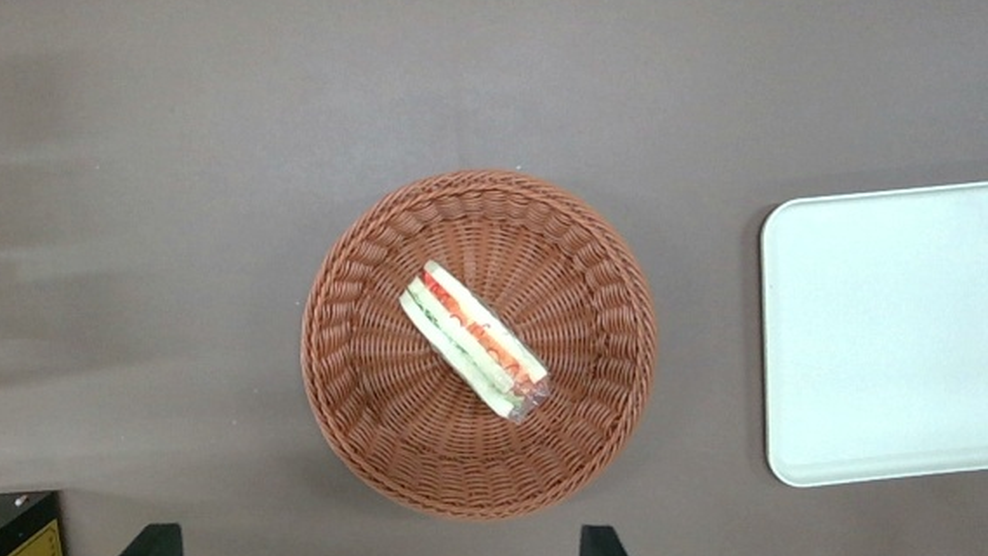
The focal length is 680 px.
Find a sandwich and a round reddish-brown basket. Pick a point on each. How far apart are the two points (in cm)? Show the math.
Sandwich: pixel (471, 343), depth ≈ 51.6 cm
Round reddish-brown basket: pixel (348, 398), depth ≈ 58.7 cm
Gap across the image ≈ 11.5 cm
Depth gap = 58.7 - 51.6 = 7.1 cm
Straight-line distance = √(gap across the image² + depth gap²) = √(11.5² + 7.1²) = 13.5 cm
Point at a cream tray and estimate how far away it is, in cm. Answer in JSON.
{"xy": [884, 330], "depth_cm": 61.3}
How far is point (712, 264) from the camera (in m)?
0.605
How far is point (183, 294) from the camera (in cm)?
59.8
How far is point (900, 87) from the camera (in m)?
0.588
